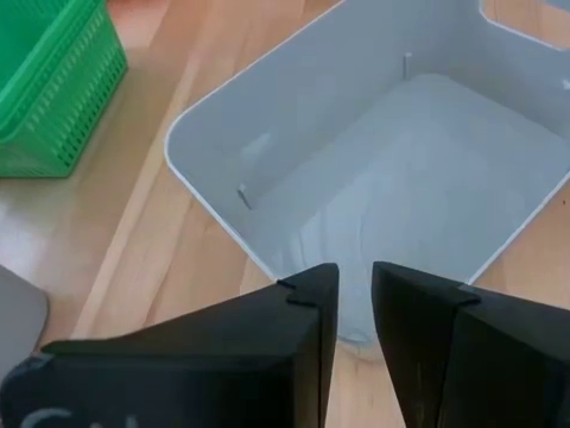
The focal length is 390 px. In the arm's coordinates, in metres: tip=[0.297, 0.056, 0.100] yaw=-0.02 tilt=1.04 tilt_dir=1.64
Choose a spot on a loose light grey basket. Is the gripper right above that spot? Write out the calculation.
Loose light grey basket: pixel (411, 156)
Spot straight below the gripper: (372, 386)
Offset right in the picture ≈ 0.038 m
Offset up in the picture ≈ 0.136 m
Picture right, in the arm's axes = (cos(yaw), sin(yaw)) = (cos(-0.02), sin(-0.02)) = (1.000, -0.020)
Picture up, in the arm's axes = (-sin(yaw), cos(yaw)) = (0.020, 1.000)
Move = offset right × picture right + offset up × picture up = 0.038 × (1.000, -0.020) + 0.136 × (0.020, 1.000) = (0.041, 0.135) m
New position = tip + move = (0.297, 0.056) + (0.041, 0.135) = (0.338, 0.191) m
Distance to move = √(0.041² + 0.135²) = 0.141 m
Lined up (within 0.02 m)? 0.141 ≥ 0.02, so no
